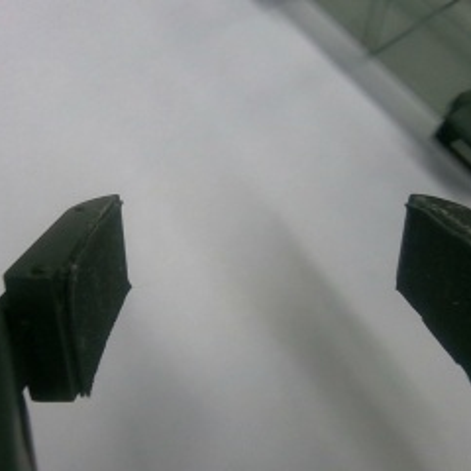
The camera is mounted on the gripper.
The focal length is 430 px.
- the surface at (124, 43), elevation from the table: 0 centimetres
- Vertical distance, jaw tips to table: 4 centimetres
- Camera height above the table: 15 centimetres
